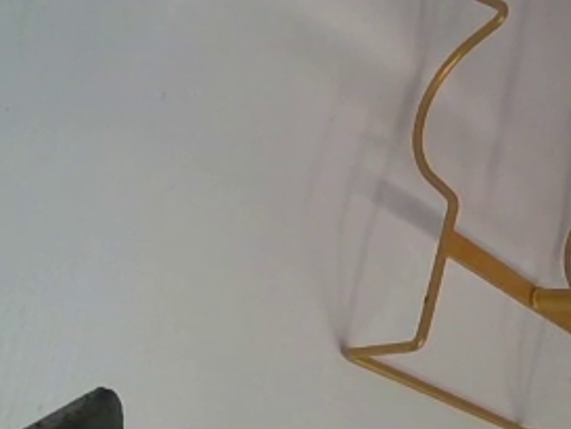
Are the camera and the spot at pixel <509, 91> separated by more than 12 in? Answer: yes
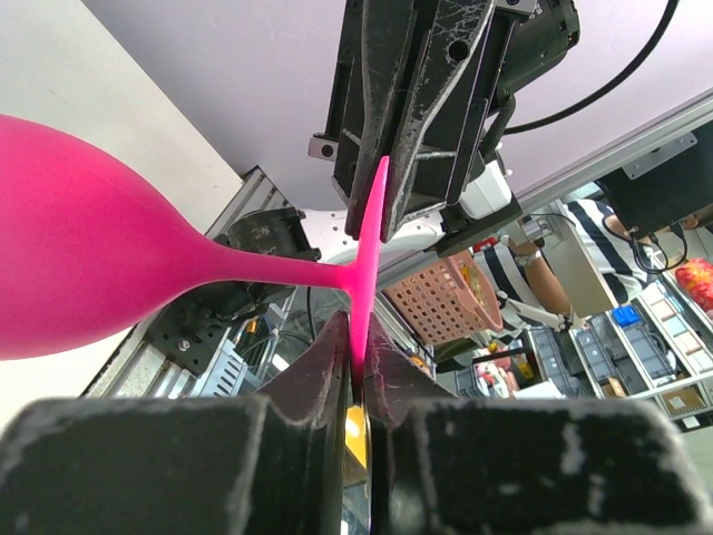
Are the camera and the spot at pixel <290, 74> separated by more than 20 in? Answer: yes
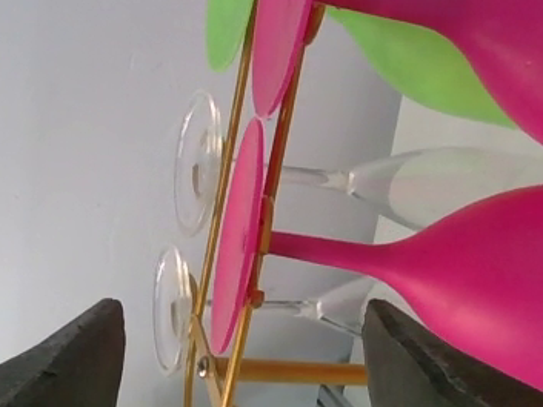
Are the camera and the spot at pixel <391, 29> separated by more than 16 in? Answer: no
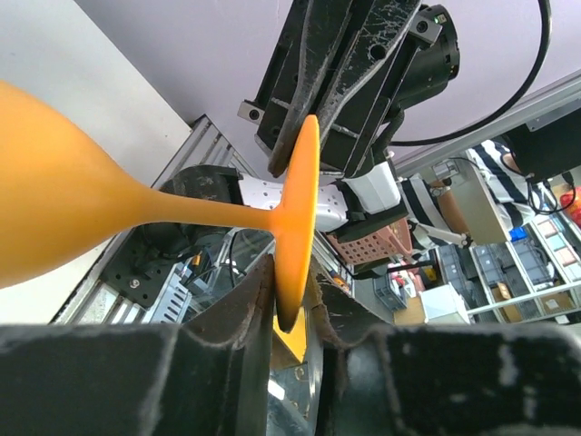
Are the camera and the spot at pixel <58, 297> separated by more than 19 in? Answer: no
